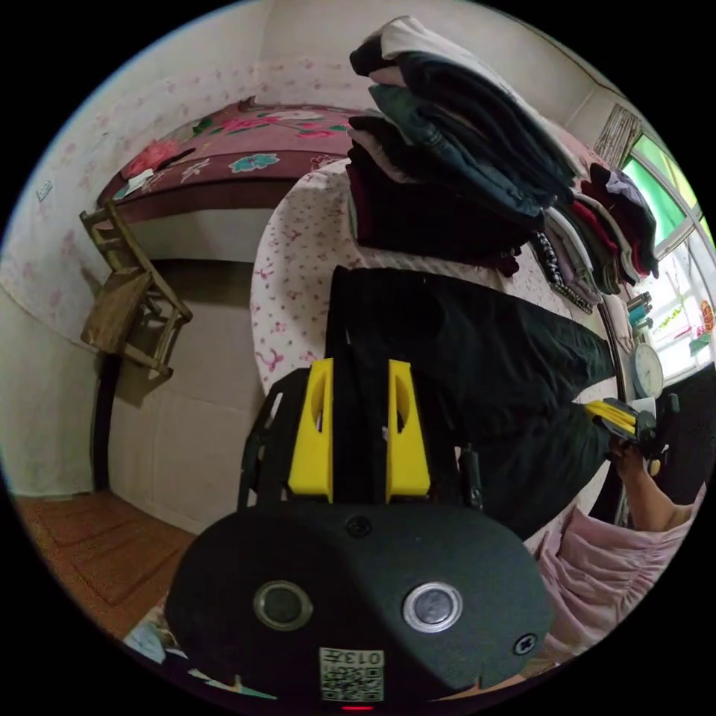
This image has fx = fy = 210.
does the camera sit more than 200 cm from the point at (x=233, y=373)
Options: No | Yes
No

The point at (x=218, y=335) — depth?
Options: 67.2 cm | 107.8 cm | 41.9 cm
107.8 cm

Say which is more distant from the camera: the point at (x=487, y=325) or the point at (x=209, y=274).
Options: the point at (x=487, y=325) | the point at (x=209, y=274)
the point at (x=209, y=274)

How much distance separates the camera from the point at (x=196, y=359)?
Options: 213.7 cm | 448.7 cm | 101.8 cm | 942.1 cm
101.8 cm

How far is the point at (x=200, y=372) from me, looking through this camera?
Options: 100.5 cm | 167.1 cm | 60.5 cm
100.5 cm

